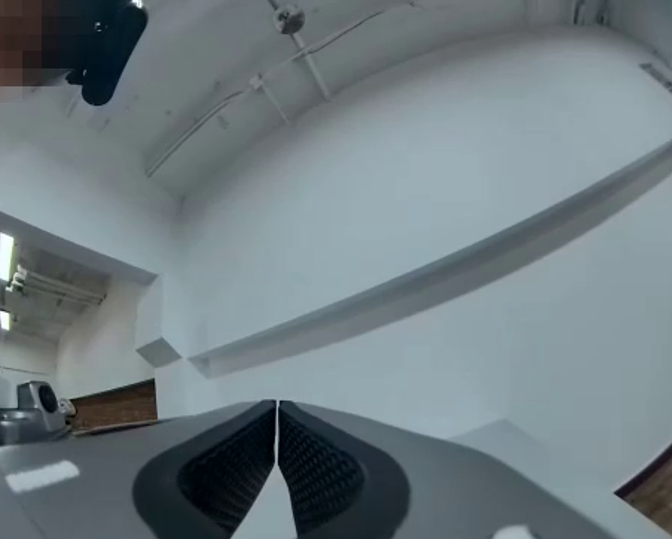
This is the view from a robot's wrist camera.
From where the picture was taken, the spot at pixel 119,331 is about 167.5 centimeters away.
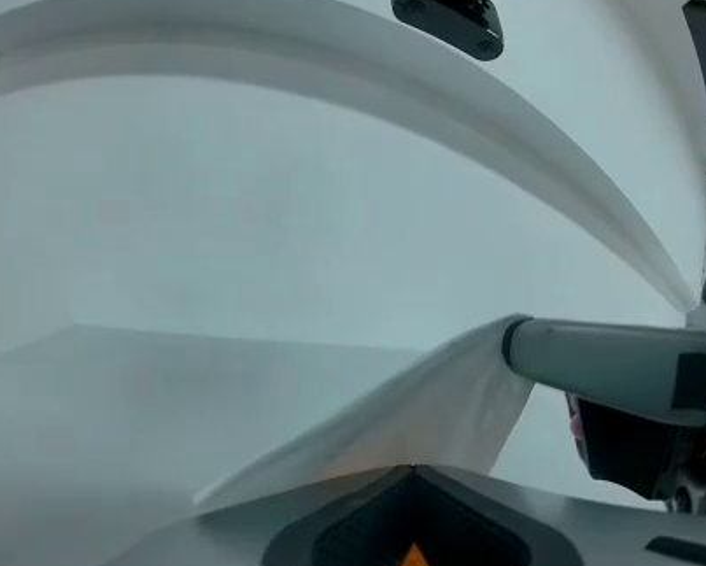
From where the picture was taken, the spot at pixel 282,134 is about 58.3 centimeters away.
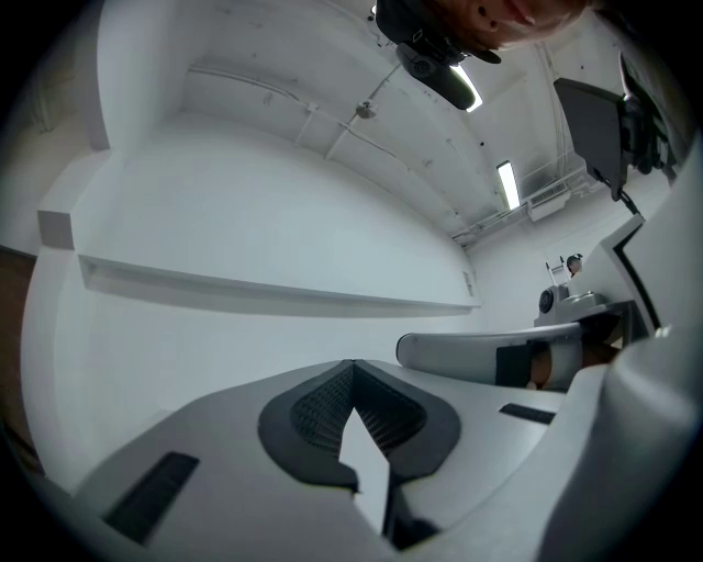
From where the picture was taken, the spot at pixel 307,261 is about 106.6 centimeters away.
